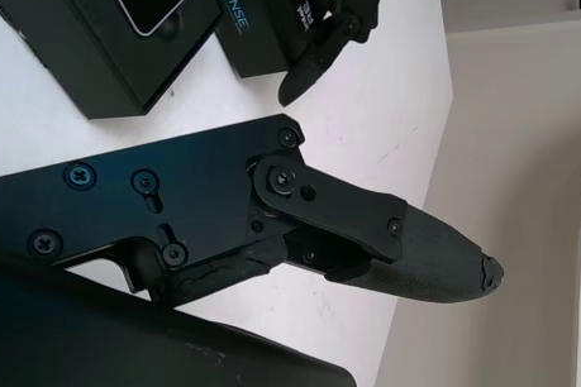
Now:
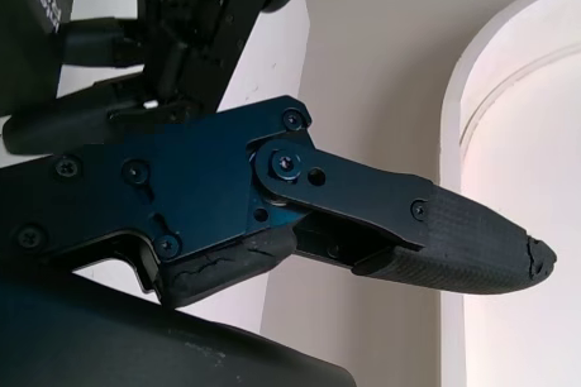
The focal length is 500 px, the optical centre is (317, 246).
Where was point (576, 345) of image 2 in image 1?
out of view
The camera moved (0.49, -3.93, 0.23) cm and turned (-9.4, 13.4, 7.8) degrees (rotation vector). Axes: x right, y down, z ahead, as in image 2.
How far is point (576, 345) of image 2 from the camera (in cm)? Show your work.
Match in image 1: out of view, so can't triangulate
Depth by eye ≈ 60.9 cm
